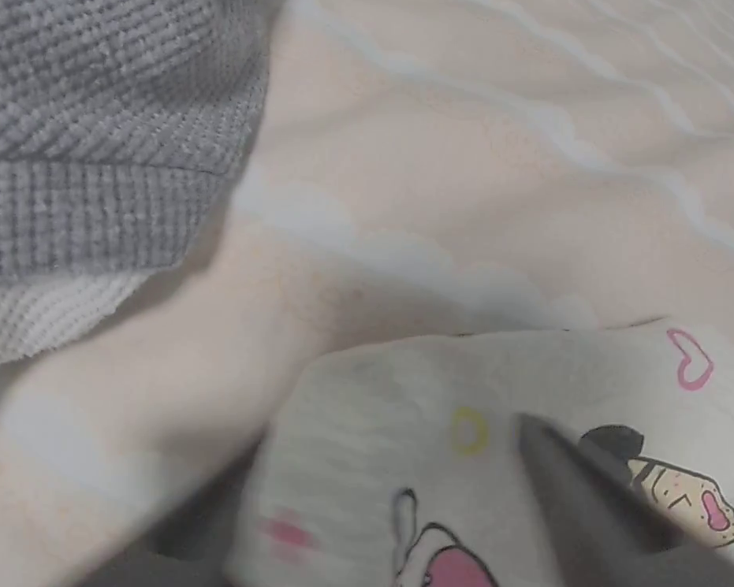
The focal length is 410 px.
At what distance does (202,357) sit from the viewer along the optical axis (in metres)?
0.092

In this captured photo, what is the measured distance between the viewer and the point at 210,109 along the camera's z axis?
0.086m

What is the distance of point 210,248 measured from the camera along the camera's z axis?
0.325ft

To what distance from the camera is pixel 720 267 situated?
0.139 metres

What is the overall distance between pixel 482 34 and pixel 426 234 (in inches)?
4.23

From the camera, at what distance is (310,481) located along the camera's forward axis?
0.100 meters

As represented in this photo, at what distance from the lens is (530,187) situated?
0.411 ft

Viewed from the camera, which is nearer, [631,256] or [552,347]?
[552,347]

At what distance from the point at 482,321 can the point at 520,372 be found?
0.017 m

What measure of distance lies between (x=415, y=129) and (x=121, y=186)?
8.9 centimetres

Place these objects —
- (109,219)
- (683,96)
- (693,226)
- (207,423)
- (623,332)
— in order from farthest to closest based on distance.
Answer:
(683,96) → (693,226) → (623,332) → (207,423) → (109,219)

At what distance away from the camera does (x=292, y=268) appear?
4.00 inches

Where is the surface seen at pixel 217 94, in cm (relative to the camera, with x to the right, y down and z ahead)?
(-3.7, -4.7, 8.9)

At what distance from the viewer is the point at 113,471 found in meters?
0.082

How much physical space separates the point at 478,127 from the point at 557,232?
4.6 centimetres

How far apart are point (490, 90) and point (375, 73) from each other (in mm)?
45

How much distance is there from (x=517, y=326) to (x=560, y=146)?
0.078 meters

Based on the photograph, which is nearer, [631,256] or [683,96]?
[631,256]

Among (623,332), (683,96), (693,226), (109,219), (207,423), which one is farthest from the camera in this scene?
(683,96)

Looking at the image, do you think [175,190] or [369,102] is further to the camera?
[369,102]

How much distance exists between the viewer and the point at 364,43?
130mm

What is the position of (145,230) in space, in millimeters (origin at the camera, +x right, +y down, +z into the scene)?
(-41, -10, 70)

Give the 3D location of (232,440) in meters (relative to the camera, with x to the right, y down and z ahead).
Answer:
(-0.030, 0.033, 0.089)
